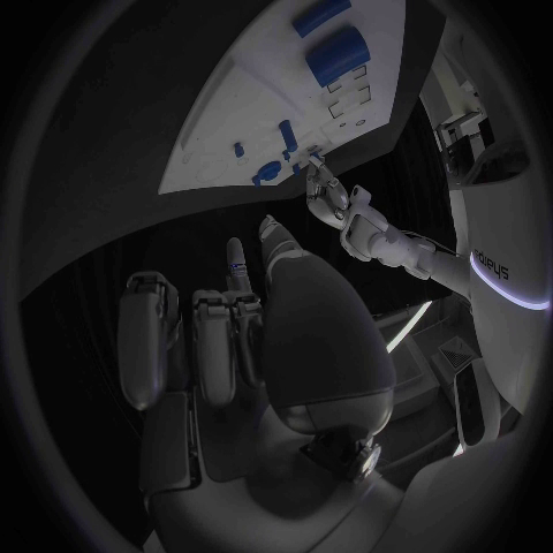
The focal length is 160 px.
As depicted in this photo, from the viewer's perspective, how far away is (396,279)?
1.070 metres

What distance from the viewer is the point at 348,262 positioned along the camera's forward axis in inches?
42.94

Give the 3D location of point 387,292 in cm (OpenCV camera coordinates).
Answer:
(97.7, 11.4, 110.7)

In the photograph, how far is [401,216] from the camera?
974 millimetres

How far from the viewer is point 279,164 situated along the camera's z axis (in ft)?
1.120

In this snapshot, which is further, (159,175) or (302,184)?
(302,184)

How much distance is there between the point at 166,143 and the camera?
0.144 metres

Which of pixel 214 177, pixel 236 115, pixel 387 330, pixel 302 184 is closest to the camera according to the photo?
pixel 236 115

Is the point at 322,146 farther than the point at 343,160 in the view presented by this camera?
No

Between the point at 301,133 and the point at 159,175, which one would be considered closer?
the point at 159,175

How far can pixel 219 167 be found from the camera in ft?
0.835

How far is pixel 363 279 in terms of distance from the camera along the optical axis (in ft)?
3.637

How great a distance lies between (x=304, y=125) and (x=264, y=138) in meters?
0.082

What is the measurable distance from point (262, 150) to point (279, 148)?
0.053 meters

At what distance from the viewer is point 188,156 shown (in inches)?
7.14

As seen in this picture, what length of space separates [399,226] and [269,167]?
4.116 ft

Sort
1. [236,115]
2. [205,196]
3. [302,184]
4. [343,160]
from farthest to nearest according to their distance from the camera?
[302,184], [343,160], [205,196], [236,115]

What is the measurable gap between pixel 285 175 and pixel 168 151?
0.371 m

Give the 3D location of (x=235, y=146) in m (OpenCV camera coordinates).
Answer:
(-0.056, -0.152, 0.195)

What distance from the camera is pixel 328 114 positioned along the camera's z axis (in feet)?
0.680

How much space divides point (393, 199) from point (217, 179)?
133.3 centimetres

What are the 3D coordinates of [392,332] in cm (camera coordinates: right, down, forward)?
(202.1, 77.5, 210.3)

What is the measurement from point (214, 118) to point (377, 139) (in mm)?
519
